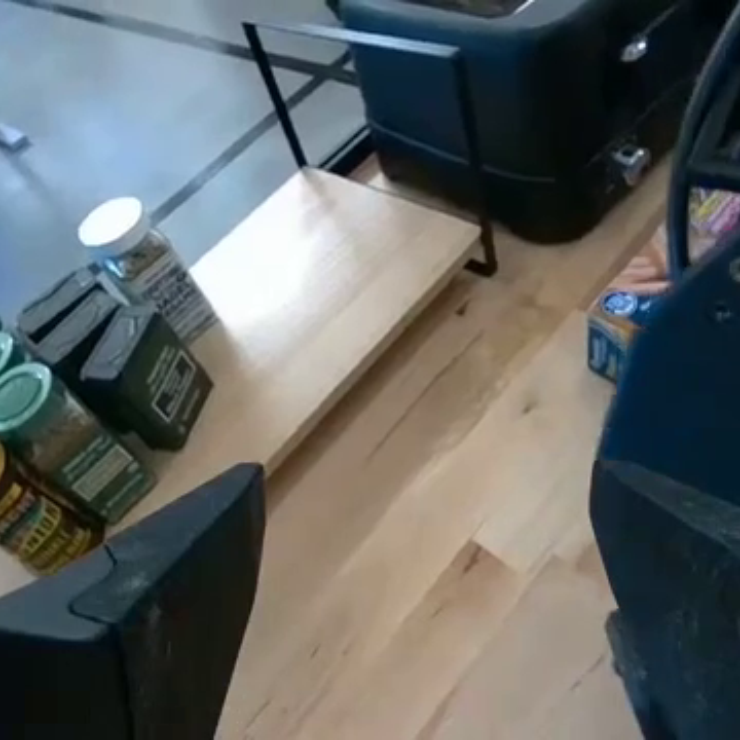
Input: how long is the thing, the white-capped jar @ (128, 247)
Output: 11.1 cm
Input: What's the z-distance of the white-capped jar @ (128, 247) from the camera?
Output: 42.7 cm
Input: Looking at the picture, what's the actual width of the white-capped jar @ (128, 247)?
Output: 4.4 cm
